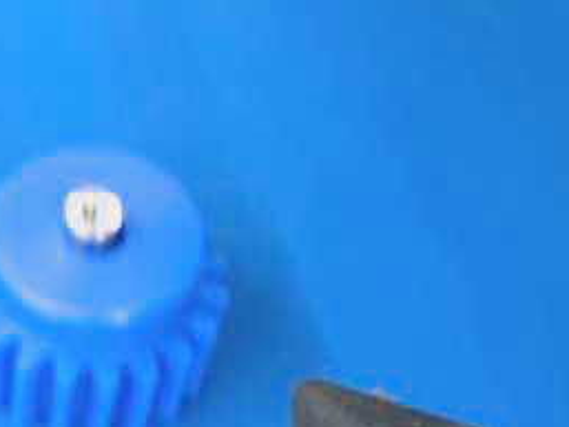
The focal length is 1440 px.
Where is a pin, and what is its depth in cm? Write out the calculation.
Position in the image: (91, 217)
Opposite edges: (63, 216), (125, 216)
Size in pixels = 125 - 63 = 62 px
True size: about 1.4 cm
Depth = focal length * true size / size in pixels = 1440 * 1.4 / 62 = 32.5 cm
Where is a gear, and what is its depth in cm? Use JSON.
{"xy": [91, 324], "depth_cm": 30.5}
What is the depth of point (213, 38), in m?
0.41
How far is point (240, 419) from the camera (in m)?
0.34
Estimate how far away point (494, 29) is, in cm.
42.7
